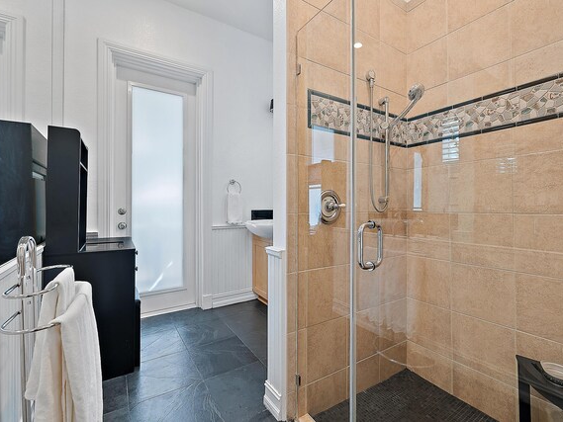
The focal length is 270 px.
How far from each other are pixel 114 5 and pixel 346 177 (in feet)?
8.38

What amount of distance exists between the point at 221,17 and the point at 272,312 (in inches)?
113

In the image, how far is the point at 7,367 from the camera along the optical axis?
1.08 m

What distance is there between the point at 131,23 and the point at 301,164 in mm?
2239

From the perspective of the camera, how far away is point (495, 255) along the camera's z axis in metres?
1.36

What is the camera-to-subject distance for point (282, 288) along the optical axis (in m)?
1.41

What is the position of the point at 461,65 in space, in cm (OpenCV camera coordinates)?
(94, -76, 146)

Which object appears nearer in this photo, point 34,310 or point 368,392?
point 34,310

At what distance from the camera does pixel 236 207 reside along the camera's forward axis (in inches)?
115

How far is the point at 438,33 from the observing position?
5.15 ft

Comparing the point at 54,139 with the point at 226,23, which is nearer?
the point at 54,139

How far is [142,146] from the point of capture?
8.44ft

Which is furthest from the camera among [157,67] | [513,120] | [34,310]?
[157,67]

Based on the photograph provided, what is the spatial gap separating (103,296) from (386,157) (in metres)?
1.88

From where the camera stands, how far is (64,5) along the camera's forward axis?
210 centimetres

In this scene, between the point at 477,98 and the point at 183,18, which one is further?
the point at 183,18

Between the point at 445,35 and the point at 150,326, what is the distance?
3.01m

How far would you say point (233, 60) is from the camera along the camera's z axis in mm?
2920

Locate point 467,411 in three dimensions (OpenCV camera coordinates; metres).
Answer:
(0.90, 0.97, 1.35)

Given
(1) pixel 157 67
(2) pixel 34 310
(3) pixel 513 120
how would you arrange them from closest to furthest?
(2) pixel 34 310 → (3) pixel 513 120 → (1) pixel 157 67

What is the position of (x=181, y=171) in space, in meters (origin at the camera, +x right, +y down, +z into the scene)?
(-1.03, -0.41, 2.78)

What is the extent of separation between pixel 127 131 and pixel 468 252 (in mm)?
2787

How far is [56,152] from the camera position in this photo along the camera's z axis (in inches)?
57.9
